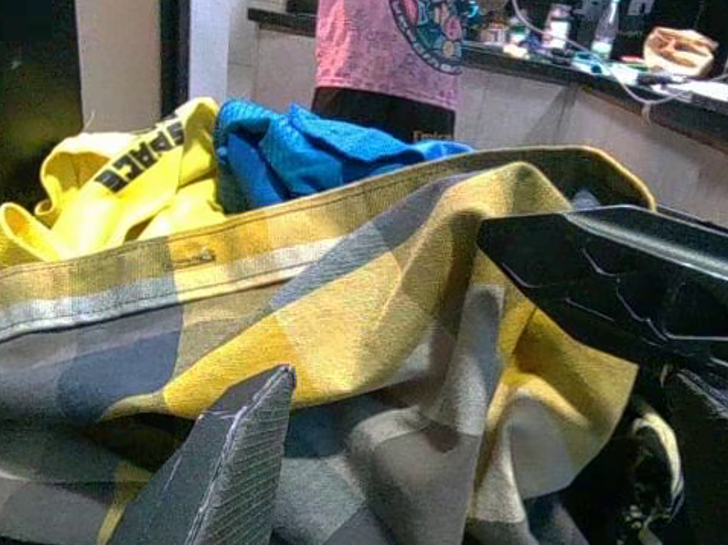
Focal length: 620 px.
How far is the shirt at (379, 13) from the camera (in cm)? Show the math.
Physical size ≈ 27.5 cm
Endpoints: (320, 4), (463, 26)
Size in the image = √((463 - 320)² + (26 - 4)²) = 145 px
Depth = focal length × physical size / size in the image = 620 × 27.5 / 145 = 117.6 cm
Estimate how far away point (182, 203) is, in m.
0.37
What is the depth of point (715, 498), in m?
0.09
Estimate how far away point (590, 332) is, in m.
0.13
